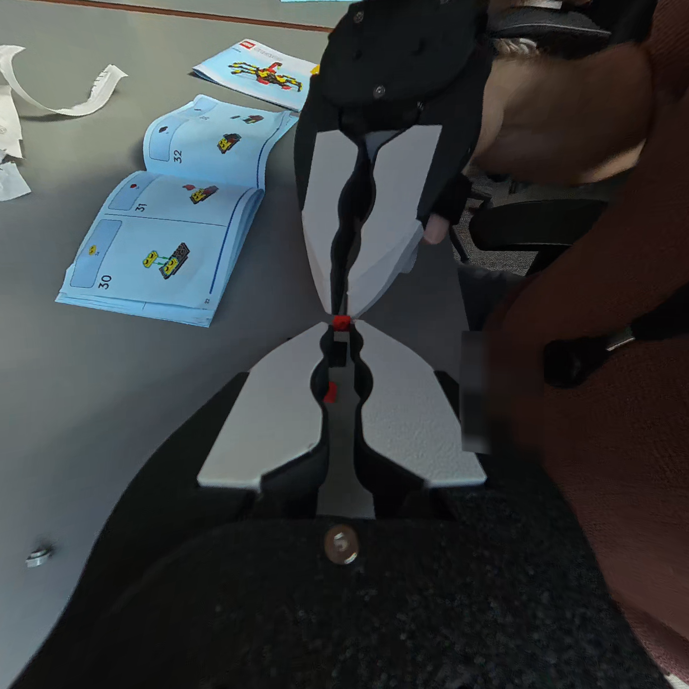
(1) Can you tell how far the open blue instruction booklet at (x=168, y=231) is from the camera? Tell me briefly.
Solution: Maybe 8.0 in.
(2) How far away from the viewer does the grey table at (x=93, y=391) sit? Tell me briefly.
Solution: Approximately 6.6 in.
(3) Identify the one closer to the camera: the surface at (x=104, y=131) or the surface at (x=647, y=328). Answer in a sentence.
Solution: The surface at (x=647, y=328) is closer to the camera.
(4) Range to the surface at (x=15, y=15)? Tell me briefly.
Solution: Roughly 13.9 in from the viewpoint.
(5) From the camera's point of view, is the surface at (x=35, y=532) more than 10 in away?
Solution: No.
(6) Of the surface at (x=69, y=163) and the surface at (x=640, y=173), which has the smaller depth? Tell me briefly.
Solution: The surface at (x=640, y=173), I think.
